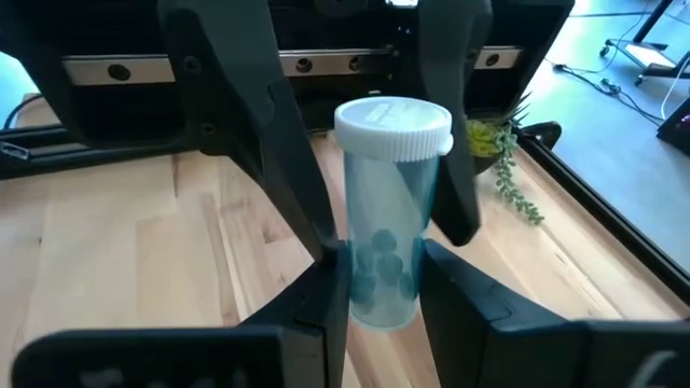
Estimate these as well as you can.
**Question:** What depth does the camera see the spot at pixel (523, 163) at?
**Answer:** 56.9 cm

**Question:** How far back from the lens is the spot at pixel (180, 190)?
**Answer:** 43.9 cm

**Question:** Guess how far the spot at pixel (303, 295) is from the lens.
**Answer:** 7.0 cm

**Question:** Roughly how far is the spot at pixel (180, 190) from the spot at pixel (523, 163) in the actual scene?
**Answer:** 51.5 cm

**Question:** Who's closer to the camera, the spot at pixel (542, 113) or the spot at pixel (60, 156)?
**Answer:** The spot at pixel (60, 156)

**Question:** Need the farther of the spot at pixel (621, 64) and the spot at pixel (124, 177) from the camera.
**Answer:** The spot at pixel (621, 64)

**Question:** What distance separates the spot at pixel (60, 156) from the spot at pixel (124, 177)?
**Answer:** 7.7 cm

